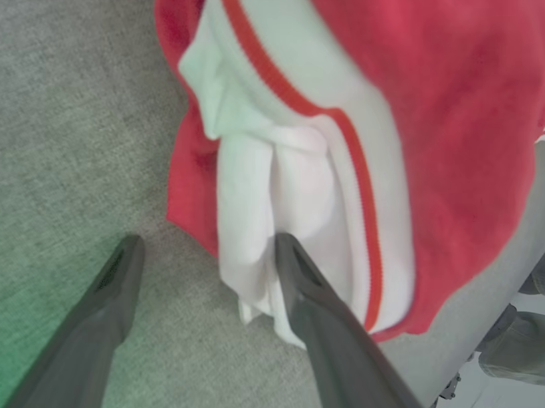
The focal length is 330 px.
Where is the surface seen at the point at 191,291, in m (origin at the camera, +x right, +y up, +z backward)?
(-0.026, -0.028, -0.102)

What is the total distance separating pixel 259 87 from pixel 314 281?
0.048m

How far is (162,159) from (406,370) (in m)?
0.170

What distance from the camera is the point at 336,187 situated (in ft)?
0.336

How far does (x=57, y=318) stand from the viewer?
3.16 inches

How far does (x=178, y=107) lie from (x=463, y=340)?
0.722ft

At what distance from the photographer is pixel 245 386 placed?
12.0 cm

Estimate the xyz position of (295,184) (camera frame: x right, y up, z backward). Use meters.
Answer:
(0.006, 0.006, -0.094)

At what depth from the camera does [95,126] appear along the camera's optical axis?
0.081 m

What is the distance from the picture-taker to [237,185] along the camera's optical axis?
86mm

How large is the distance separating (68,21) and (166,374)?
107mm

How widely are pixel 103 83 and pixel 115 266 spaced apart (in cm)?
4.9

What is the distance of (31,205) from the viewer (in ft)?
0.242

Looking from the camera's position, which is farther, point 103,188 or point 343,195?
point 343,195

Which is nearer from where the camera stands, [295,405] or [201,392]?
[201,392]

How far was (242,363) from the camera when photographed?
117 millimetres

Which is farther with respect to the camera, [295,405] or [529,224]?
[529,224]

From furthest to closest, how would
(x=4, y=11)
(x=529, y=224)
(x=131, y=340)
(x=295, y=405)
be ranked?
(x=529, y=224) > (x=295, y=405) > (x=131, y=340) > (x=4, y=11)

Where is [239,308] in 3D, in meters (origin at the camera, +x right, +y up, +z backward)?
(-0.011, -0.035, -0.111)

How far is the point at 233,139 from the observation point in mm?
83

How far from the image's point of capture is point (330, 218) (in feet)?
0.343

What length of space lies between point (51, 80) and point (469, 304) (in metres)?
0.240

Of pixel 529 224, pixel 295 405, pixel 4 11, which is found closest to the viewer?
pixel 4 11
